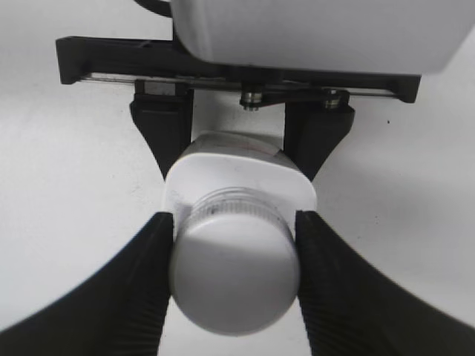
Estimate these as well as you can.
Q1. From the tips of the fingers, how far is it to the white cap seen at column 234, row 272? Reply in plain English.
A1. The separation between the fingertips and the white cap seen at column 234, row 272 measures 0.018 metres.

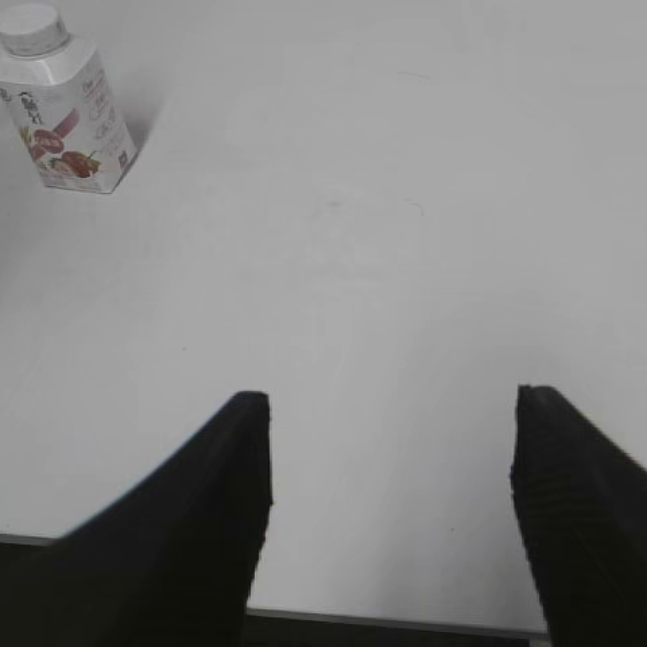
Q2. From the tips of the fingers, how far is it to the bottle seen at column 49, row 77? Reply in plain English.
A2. The separation between the fingertips and the bottle seen at column 49, row 77 measures 0.369 metres.

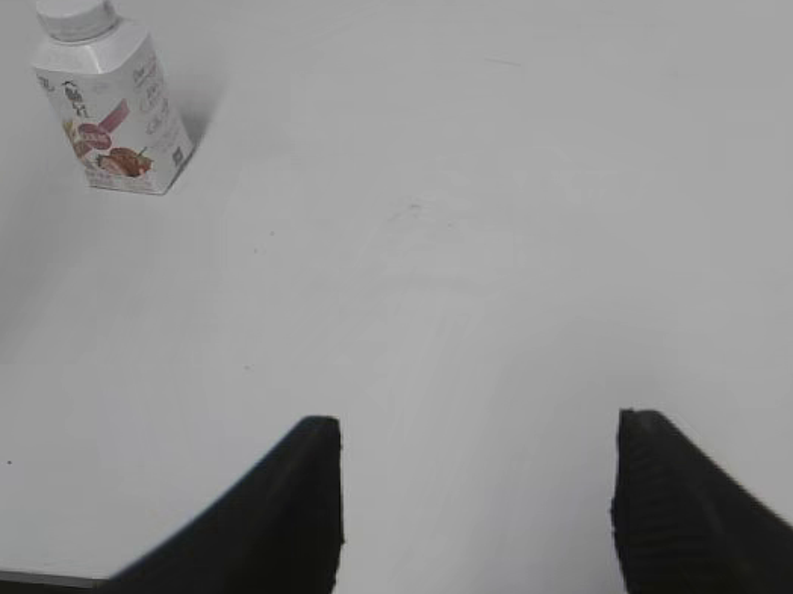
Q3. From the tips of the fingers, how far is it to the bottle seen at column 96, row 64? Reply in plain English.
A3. The separation between the fingertips and the bottle seen at column 96, row 64 measures 0.369 metres.

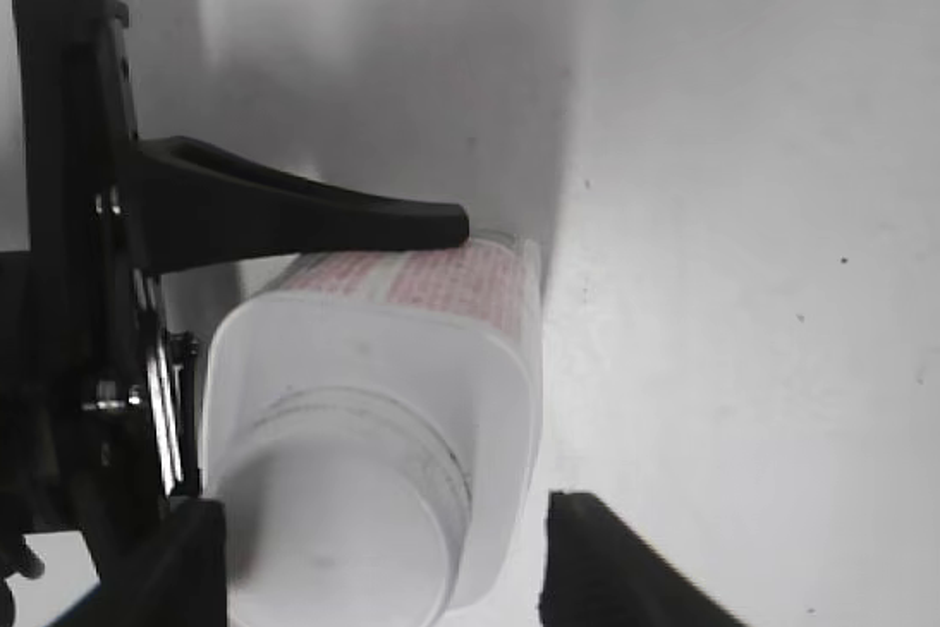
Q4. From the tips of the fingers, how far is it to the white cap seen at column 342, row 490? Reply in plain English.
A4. The separation between the fingertips and the white cap seen at column 342, row 490 measures 0.017 metres.

